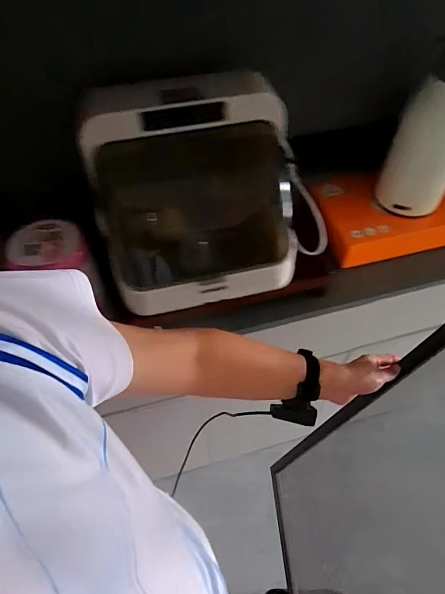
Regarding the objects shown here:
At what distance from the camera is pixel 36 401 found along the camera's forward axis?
0.743ft

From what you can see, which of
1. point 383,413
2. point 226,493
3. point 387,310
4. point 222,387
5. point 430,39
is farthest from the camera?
point 383,413

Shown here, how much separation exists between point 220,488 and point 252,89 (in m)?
1.300

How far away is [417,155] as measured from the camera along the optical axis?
723 millimetres

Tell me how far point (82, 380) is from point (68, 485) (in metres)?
0.078

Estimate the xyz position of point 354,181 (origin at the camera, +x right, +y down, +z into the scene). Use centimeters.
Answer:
(29.7, -25.1, 85.2)

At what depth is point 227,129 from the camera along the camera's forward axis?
579 millimetres

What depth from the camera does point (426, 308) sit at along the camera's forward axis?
84.4cm

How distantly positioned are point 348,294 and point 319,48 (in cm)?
41.7

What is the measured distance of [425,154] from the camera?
720 mm

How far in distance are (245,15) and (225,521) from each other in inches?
56.38

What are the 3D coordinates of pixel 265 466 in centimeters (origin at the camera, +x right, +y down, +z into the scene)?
(16.6, 65.5, 133.3)

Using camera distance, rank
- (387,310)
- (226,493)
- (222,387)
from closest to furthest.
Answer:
(222,387) → (387,310) → (226,493)

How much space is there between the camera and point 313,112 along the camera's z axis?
766 mm

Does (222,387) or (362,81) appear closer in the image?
(222,387)

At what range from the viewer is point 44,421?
228mm

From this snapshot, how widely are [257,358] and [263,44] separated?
1.428 feet

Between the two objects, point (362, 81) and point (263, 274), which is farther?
point (362, 81)

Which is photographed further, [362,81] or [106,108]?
[362,81]

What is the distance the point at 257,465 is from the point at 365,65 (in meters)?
1.242

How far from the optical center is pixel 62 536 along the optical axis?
20.6 cm

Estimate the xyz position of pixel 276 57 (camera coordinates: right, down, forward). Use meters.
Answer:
(0.082, -0.354, 0.601)

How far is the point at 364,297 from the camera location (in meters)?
0.766
